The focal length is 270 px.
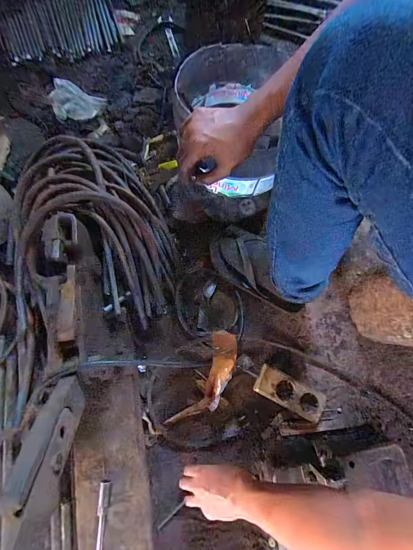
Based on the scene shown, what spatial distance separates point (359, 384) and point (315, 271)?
33.2 centimetres

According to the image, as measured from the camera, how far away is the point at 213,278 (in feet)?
2.104

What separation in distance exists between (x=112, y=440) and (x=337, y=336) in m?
0.523

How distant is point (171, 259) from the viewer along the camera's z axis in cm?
63.0

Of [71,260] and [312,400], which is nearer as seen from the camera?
[71,260]

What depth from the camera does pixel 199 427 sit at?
565 mm

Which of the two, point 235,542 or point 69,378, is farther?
point 235,542

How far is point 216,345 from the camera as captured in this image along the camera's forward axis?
0.533 meters

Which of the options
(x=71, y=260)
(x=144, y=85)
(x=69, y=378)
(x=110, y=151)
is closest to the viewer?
(x=69, y=378)

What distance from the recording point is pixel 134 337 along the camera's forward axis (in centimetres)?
55.8

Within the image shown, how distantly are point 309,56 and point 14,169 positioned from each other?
789 millimetres

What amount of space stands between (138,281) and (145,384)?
8.75 inches

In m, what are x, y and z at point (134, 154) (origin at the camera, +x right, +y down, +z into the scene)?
(-0.193, -0.323, 0.719)

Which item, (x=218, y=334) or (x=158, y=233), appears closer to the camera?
(x=218, y=334)

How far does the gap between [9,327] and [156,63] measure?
0.827 meters

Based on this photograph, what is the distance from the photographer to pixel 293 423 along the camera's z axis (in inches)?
22.23

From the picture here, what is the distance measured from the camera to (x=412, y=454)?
566 mm

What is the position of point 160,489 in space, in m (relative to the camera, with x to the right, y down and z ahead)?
(-0.093, 0.429, 0.538)

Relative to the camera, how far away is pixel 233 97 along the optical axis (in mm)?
583

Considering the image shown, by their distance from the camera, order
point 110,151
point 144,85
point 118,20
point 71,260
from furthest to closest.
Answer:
point 118,20 → point 144,85 → point 110,151 → point 71,260

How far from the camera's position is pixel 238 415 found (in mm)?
574

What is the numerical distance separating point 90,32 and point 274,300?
95.9 centimetres

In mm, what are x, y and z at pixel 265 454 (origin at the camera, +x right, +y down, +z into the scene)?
(122, 369, 553)
